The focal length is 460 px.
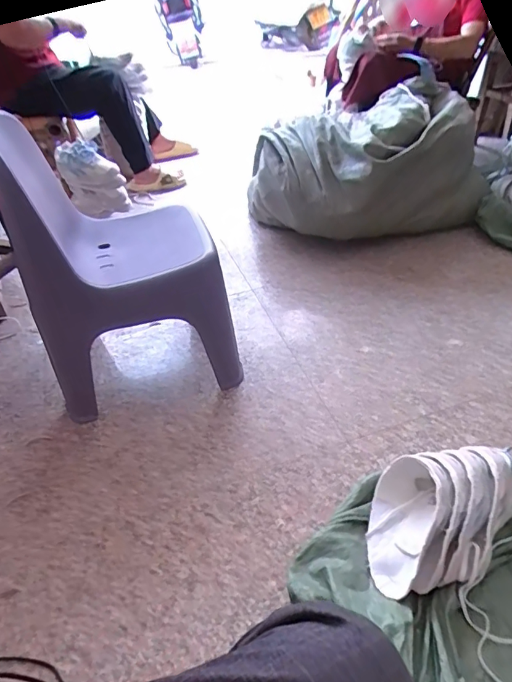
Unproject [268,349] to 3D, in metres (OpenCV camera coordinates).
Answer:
(0.031, 0.023, 1.198)

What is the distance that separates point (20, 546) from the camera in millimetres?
812

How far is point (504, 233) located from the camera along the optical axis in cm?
154.9

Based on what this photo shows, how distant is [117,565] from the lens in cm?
78.8

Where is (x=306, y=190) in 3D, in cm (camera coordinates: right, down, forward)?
(16.4, -48.3, 148.1)

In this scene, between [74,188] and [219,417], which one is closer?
[219,417]

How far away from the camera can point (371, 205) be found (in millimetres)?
1461

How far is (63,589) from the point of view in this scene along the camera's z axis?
2.494 feet

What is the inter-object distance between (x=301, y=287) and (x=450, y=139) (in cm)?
69.6

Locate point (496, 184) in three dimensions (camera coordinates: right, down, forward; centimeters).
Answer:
(89.0, -58.1, 170.4)

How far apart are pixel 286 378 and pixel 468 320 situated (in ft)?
1.861

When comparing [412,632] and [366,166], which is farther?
[366,166]

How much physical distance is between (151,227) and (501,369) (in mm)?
893

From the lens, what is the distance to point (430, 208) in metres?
1.583

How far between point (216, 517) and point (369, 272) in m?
0.982

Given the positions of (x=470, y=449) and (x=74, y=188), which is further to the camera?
(x=74, y=188)

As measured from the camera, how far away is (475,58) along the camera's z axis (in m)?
2.136

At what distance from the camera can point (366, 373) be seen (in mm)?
1126

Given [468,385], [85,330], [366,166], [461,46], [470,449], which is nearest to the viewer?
[470,449]

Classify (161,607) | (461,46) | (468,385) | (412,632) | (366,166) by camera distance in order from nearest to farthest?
(412,632)
(161,607)
(468,385)
(366,166)
(461,46)

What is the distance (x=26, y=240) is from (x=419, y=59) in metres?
1.937

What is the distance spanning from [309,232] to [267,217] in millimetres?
198

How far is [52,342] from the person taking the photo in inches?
40.89
